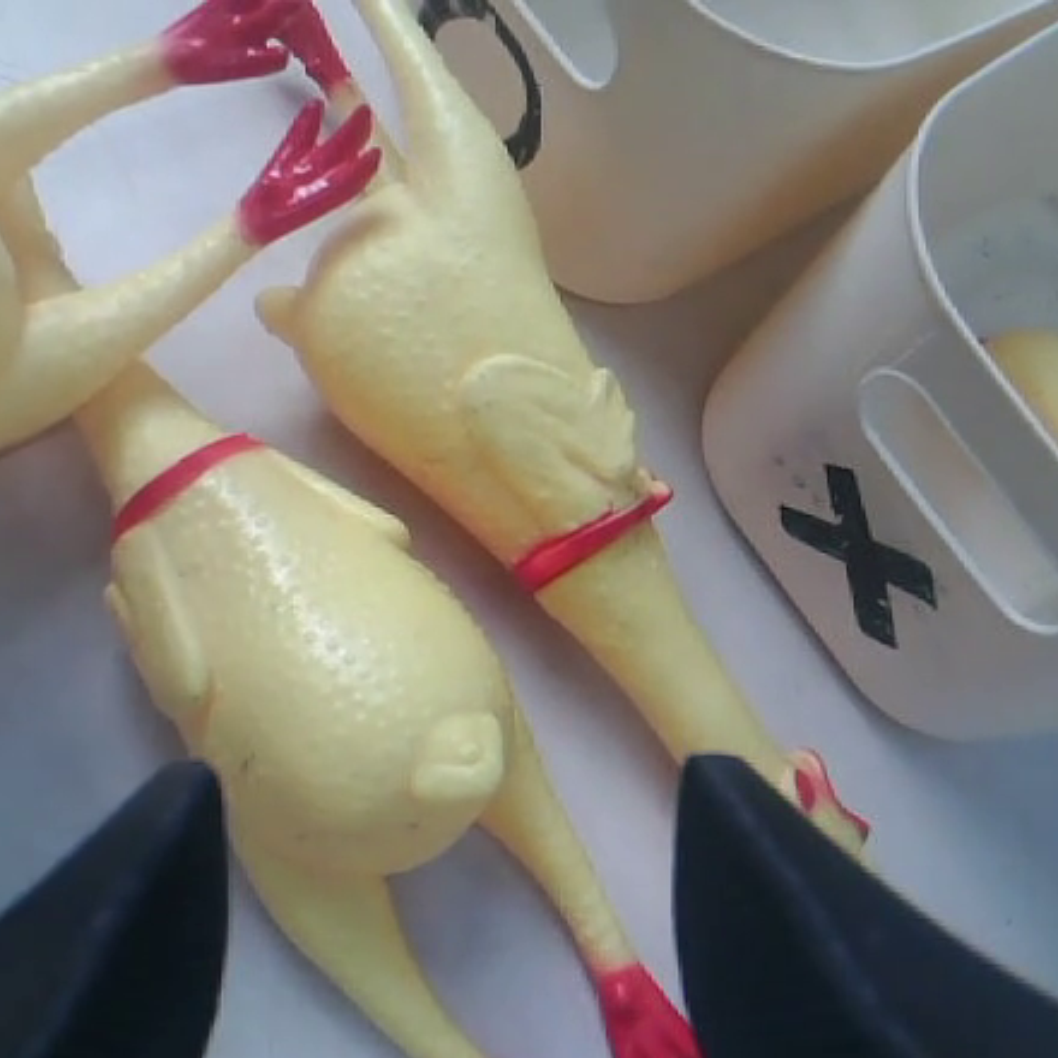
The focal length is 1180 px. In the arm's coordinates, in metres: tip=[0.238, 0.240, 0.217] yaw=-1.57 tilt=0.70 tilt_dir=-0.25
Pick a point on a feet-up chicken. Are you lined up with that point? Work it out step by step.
Feet-up chicken: pixel (426, 325)
Where the gripper would land if lowered vertically: (273, 885)
Error right in the picture ≈ 0.030 m
Error up in the picture ≈ 0.147 m
Picture right, in the arm's axes = (cos(yaw), sin(yaw)) = (cos(-1.57), sin(-1.57)) = (0.001, -1.000)
Picture up, in the arm's axes = (-sin(yaw), cos(yaw)) = (1.000, 0.001)
Move = error right × picture right + error up × picture up = 0.030 × (0.001, -1.000) + 0.147 × (1.000, 0.001) = (0.147, -0.030) m
Target = tip + move = (0.238, 0.240) + (0.147, -0.030) = (0.385, 0.210) m
Length of the move = √(0.147² + (-0.030)²) = 0.150 m
Lined up (within 0.02 m)? 0.150 ≥ 0.02, so no
